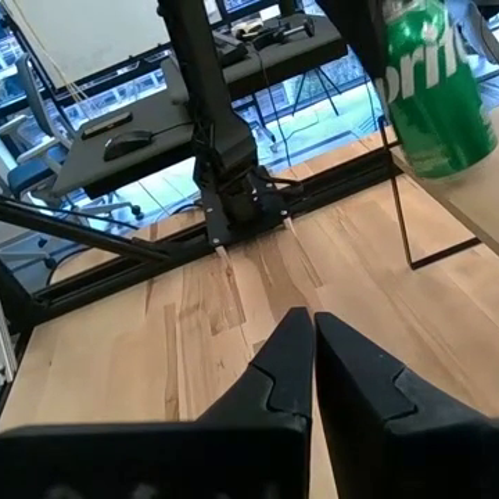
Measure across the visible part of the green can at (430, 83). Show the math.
Real size ≈ 6.1 cm
Edges: (383, 101), (470, 69)
Size in pixels = sqrt((470 - 383)^2 + (101 - 69)^2) = 93 px
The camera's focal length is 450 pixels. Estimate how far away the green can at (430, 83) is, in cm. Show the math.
Distance from the camera = focal length * real size / size in pixels = 450 * 6.1 / 93 = 29.5 cm
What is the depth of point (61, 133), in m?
2.754
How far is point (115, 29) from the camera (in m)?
2.802
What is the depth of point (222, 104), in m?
0.564
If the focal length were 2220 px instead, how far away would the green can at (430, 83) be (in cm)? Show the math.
Distance from the camera = focal length * real size / size in pixels = 2220 * 6.1 / 93 = 145.6 cm
